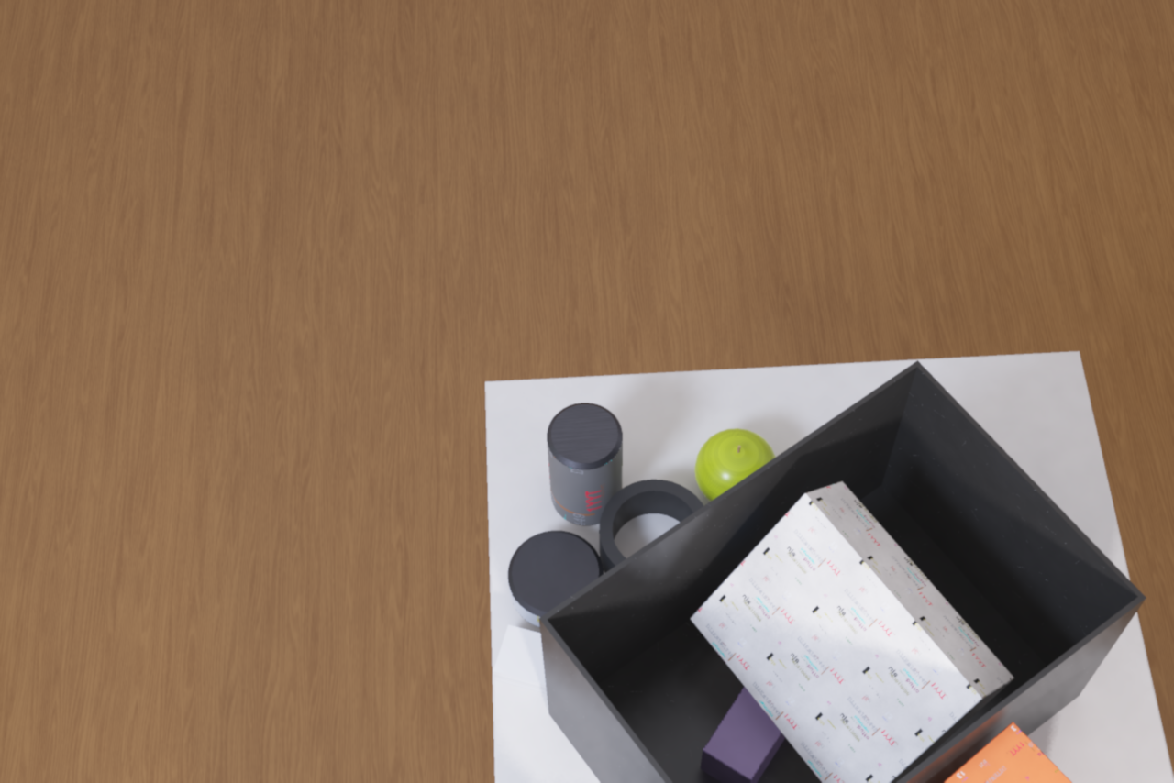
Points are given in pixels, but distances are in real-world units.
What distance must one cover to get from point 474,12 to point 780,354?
802mm

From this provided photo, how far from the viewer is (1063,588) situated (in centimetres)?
140.9

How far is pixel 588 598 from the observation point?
1.33 metres

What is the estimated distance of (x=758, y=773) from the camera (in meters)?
1.44

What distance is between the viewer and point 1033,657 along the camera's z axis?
1.52 meters

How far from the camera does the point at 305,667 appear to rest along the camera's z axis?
7.480 ft

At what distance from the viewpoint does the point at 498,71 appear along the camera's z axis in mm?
2770

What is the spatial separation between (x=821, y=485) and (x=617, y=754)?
12.08 inches

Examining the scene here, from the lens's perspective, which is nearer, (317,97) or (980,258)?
(980,258)

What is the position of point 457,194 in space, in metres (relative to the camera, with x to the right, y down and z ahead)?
(-0.199, -0.301, 2.652)

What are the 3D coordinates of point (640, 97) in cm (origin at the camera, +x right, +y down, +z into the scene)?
(8.5, -46.5, 274.0)

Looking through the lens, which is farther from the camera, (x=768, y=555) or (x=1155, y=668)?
(x=1155, y=668)

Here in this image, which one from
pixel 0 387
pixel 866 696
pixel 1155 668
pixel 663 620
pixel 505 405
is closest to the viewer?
pixel 866 696

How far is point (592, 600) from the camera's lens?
1.34 metres

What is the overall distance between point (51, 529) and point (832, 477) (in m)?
1.31

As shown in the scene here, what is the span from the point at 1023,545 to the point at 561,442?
0.40 metres

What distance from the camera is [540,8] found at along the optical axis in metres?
2.83
